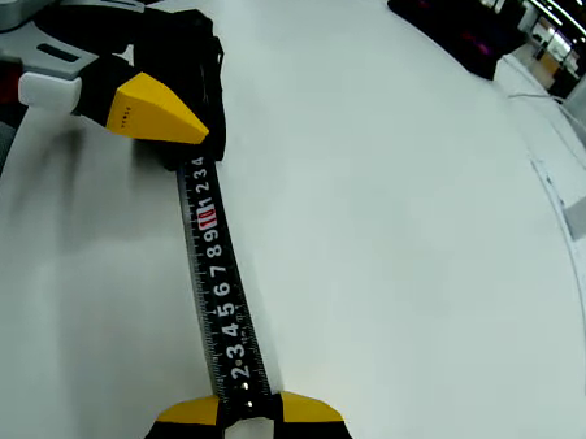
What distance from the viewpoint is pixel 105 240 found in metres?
0.134

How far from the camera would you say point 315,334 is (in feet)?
0.422

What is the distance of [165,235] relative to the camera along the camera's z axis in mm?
141

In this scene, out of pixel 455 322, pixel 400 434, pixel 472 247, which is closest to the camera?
pixel 400 434

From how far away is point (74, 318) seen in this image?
111mm

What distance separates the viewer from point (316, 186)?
167 millimetres

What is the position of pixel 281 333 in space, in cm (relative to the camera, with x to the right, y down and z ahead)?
(-0.5, 5.5, 12.7)

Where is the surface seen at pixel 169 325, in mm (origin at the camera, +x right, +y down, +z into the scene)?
(-61, 52, 120)

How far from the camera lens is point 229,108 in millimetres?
190

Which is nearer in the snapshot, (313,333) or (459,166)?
(313,333)

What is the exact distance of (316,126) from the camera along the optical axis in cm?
19.1

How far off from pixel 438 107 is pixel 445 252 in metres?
0.162

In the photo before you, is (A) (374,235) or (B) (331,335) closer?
(B) (331,335)

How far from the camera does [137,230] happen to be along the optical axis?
0.459 feet

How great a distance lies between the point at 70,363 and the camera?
0.324 ft

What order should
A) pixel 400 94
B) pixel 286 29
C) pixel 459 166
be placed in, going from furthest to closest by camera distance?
pixel 286 29 → pixel 400 94 → pixel 459 166

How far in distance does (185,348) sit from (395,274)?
0.397 feet

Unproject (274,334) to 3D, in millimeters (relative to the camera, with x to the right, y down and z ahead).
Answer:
(-8, 56, 126)

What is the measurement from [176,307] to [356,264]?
0.099 meters

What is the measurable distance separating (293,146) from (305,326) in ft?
0.372

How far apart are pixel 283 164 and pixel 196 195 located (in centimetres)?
6.1

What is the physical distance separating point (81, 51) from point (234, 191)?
0.403ft

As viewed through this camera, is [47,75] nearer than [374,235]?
Yes
